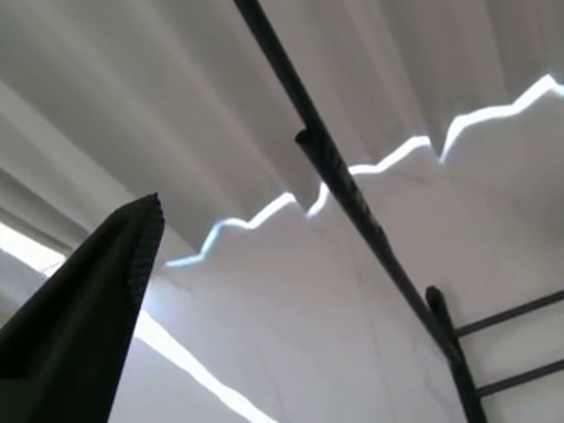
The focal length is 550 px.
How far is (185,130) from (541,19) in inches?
36.93

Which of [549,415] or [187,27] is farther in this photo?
[187,27]

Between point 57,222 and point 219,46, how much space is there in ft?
2.392

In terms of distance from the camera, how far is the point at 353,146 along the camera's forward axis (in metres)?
1.553

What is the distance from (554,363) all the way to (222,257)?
3.176 feet

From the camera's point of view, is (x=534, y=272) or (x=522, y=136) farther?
(x=522, y=136)

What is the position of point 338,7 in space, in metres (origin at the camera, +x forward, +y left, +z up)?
(1.259, -0.131, 0.468)

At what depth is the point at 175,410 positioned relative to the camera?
4.710 ft

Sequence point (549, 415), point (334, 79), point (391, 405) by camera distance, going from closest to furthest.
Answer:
1. point (549, 415)
2. point (391, 405)
3. point (334, 79)

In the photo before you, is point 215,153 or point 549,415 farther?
point 215,153

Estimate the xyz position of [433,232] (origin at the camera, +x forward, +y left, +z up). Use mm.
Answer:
(1381, -391, -54)

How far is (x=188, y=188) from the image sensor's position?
1.617 m

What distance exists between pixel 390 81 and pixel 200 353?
0.886 m

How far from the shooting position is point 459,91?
1468 mm

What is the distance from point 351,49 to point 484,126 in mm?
453

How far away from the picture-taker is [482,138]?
1.475 m

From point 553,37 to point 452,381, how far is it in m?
0.893

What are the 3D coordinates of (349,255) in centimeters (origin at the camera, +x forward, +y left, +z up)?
(146.1, -18.5, -11.9)

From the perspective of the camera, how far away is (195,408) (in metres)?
1.409

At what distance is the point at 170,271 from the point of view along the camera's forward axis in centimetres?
174.3

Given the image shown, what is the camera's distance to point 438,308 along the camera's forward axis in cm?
122.2

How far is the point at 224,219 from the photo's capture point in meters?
1.720

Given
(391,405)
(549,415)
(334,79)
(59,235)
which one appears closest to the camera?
(549,415)
